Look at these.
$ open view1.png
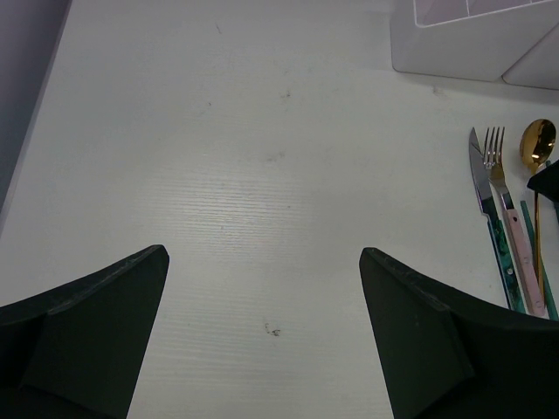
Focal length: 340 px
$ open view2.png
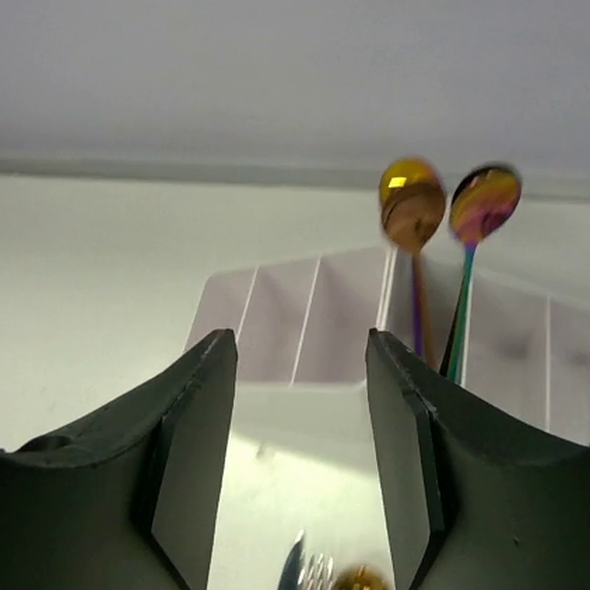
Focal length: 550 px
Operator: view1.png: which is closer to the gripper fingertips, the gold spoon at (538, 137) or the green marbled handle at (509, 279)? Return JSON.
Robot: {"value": "green marbled handle"}
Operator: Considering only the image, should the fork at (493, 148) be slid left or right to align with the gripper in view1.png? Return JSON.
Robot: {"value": "left"}
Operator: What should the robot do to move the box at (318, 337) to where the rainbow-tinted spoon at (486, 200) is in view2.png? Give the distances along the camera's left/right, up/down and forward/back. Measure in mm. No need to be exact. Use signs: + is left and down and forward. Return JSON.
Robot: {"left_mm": -88, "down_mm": -82, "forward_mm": -64}
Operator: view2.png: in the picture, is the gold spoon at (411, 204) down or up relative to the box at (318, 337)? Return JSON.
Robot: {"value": "up"}
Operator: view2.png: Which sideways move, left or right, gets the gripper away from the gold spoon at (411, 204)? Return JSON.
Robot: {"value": "left"}
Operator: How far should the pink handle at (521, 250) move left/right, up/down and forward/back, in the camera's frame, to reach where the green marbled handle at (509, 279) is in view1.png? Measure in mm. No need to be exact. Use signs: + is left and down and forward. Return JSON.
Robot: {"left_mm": 16, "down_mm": 30, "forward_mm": -6}
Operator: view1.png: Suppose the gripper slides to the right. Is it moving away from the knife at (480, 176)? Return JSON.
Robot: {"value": false}
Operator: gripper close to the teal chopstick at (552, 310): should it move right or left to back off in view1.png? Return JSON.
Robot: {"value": "left"}
